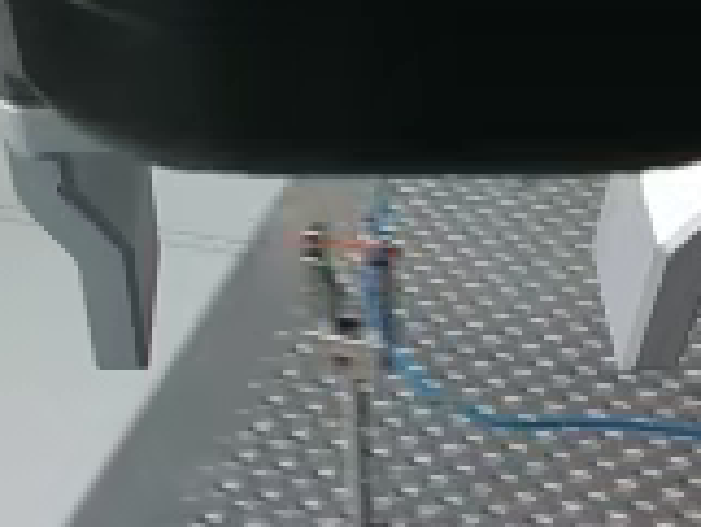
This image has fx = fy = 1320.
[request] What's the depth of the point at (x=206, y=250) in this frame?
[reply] 1.90 m.
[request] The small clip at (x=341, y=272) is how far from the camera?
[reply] 0.49 m.
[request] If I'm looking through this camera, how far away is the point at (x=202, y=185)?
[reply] 1.83 m.
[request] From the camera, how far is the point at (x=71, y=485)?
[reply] 1.57 m.
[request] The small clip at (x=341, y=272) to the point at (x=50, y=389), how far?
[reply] 1.27 m.
